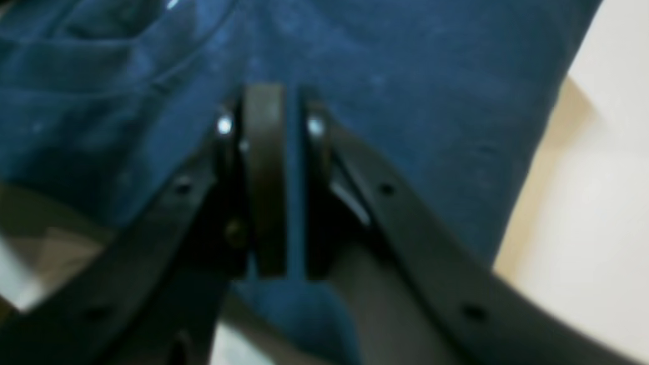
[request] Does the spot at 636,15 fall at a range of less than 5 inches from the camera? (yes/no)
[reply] no
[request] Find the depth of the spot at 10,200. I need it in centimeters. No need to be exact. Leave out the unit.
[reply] 18
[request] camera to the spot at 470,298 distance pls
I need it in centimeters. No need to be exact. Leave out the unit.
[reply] 6
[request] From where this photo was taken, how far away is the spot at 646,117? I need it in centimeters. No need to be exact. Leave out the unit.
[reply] 22
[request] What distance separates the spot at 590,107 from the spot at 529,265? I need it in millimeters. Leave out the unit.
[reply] 83
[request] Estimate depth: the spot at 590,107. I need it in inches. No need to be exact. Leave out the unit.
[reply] 9
